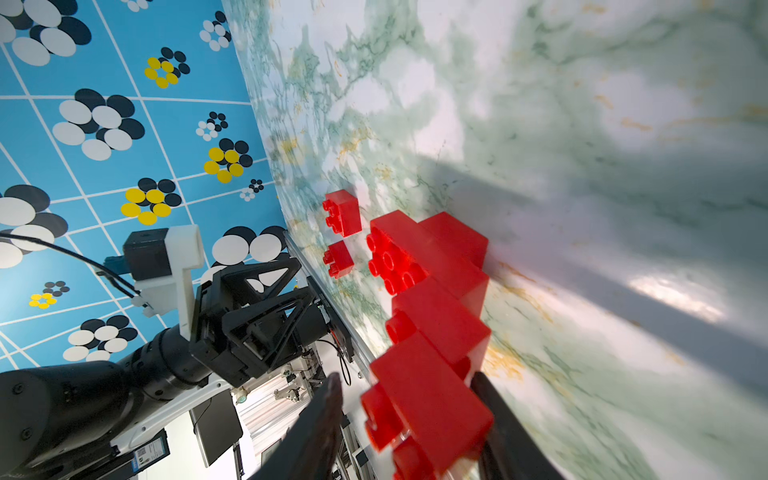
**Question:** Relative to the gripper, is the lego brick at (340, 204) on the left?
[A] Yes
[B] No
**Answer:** [A]

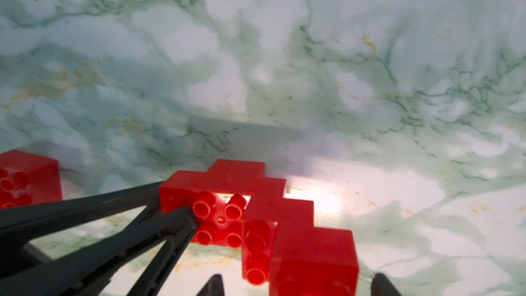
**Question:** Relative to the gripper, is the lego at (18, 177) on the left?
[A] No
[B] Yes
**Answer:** [B]

